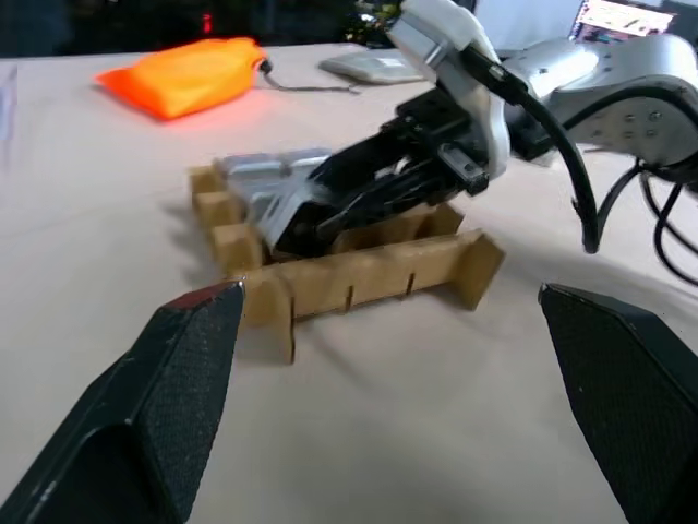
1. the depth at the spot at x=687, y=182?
27.9 centimetres, roughly.
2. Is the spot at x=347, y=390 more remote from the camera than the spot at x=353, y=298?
no
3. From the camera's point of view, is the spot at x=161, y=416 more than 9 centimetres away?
no
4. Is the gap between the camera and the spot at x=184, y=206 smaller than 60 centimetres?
yes
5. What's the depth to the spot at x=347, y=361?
23.9 centimetres or so.
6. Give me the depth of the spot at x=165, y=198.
Approximately 34.5 centimetres.
